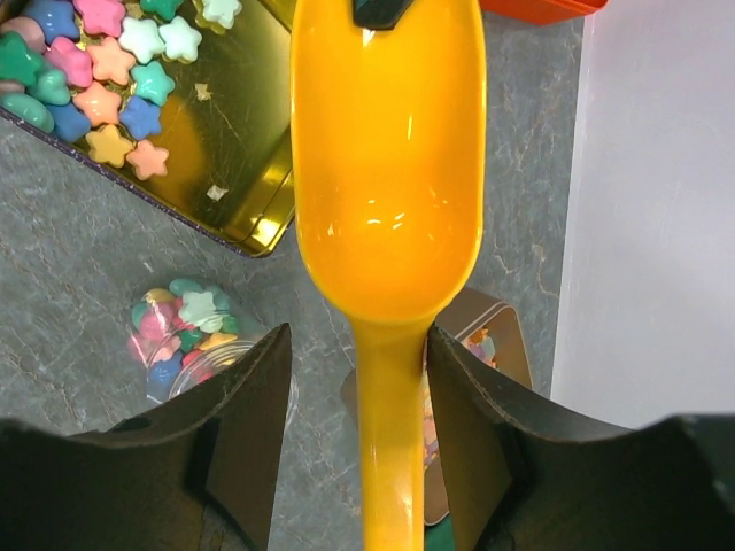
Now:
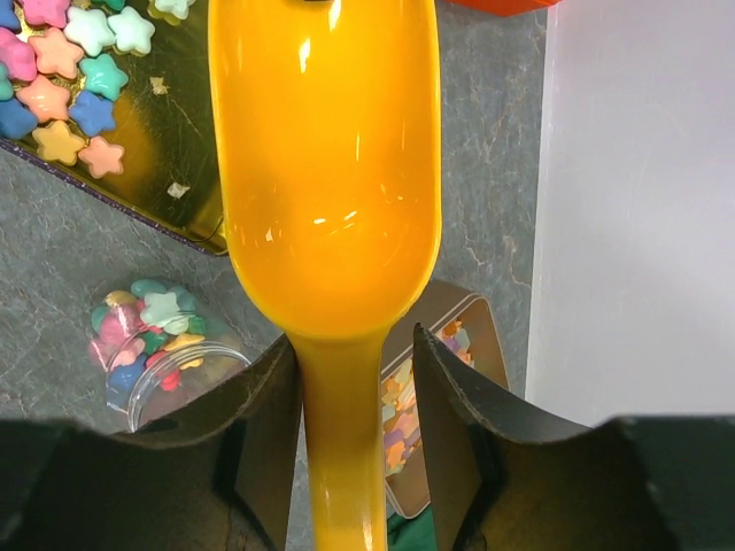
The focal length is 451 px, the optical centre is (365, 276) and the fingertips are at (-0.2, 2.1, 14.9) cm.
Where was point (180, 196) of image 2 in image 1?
[219, 199]
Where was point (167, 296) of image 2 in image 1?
[203, 295]
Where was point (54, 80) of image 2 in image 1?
[107, 86]
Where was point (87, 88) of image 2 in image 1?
[137, 94]
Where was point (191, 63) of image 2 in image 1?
[234, 70]
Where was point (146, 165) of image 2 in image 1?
[188, 168]
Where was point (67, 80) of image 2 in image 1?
[119, 86]
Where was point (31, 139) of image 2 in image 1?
[84, 142]
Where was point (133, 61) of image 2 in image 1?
[180, 68]
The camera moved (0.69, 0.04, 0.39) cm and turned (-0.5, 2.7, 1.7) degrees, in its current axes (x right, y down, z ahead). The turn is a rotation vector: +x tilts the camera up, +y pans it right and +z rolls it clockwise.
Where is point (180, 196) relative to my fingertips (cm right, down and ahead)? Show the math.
Match in image 1: (219, 199)
Lens distortion: small
Without the rotation = (219, 199) rotated by (0.5, -2.7, -1.7) degrees = (193, 198)
Shift in x = 193 − 180 = 13 px
Pixels from centre = 193 − 365 = -172 px
Depth = (focal length × move right − pixels from centre × move ahead) / shift = (451 × 0.69 − (-172) × 0.39) / 13 = (311.19 − (-67.08)) / 13 = 378.27 / 13 = 29.1 cm
Right of the camera = (x − centre x) × depth / focal length = (180 − 365) × 29.1 / 451 = -11.9 cm
Down from the camera = (y − centre y) × depth / focal length = (196 − 276) × 29.1 / 451 = -5.2 cm
From the fingertips = (right, down, depth) − fingertips = (-11.9, -5.2, 29.1) − (-0.2, 2.1, 14.9) = (-11.7, -7.3, 14.2) cm
Is that point where the fingertips would close? no
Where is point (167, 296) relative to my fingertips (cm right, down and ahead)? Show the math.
Match in image 1: (203, 295)
Lens distortion: small, but the shift is too small to rely on once the turn is undone
Estimated depth ≈ 26.9 cm
Right of the camera = (x − centre x) × depth / focal length = (167 − 365) × 26.9 / 451 = -11.8 cm
Down from the camera = (y − centre y) × depth / focal length = (296 − 276) × 26.9 / 451 = 1.2 cm
From the fingertips = (right, down, depth) − fingertips = (-11.8, 1.2, 26.9) − (-0.2, 2.1, 14.9) = (-11.6, -0.9, 12.0) cm
Is that point where the fingertips would close? no
